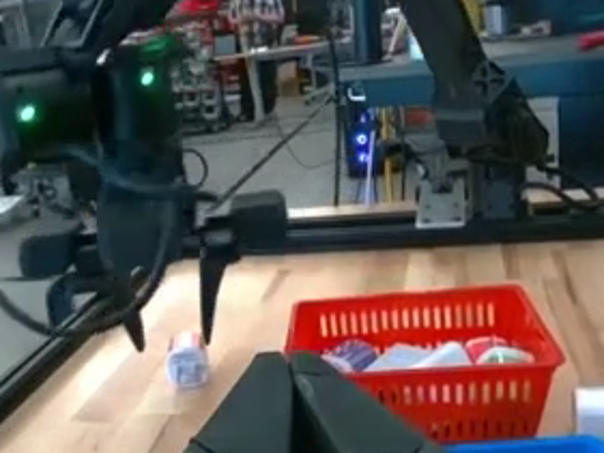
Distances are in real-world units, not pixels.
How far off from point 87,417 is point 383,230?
1.250 ft

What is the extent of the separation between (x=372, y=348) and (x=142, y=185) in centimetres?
18.7

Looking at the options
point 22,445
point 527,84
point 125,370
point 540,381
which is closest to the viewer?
point 540,381

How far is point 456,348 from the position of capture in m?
0.435

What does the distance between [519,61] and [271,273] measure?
1.796 feet

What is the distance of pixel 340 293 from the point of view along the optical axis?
25.40 inches

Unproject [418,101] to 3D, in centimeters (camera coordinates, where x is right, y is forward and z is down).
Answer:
(17.0, 108.4, -18.6)

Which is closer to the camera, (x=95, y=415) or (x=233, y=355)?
(x=95, y=415)

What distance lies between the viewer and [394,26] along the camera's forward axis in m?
1.158

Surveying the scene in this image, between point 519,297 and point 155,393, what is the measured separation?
26.0 cm

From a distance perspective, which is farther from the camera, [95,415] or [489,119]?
[489,119]

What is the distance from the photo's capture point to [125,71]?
430 mm

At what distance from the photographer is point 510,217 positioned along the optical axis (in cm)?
72.6

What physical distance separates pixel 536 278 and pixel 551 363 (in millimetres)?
262

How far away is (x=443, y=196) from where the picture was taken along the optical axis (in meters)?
0.778

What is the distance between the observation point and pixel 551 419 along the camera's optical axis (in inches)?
16.71

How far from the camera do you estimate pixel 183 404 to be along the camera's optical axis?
483 mm

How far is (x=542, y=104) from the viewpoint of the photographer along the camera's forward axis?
102.2cm

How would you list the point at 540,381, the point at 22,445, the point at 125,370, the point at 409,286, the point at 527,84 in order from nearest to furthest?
the point at 540,381 < the point at 22,445 < the point at 125,370 < the point at 409,286 < the point at 527,84

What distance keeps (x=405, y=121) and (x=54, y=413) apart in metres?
0.869

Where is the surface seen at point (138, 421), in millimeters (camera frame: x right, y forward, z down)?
(-113, 466, 135)

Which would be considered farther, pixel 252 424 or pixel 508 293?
pixel 508 293

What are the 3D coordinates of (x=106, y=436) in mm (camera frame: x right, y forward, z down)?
(-132, 452, 142)
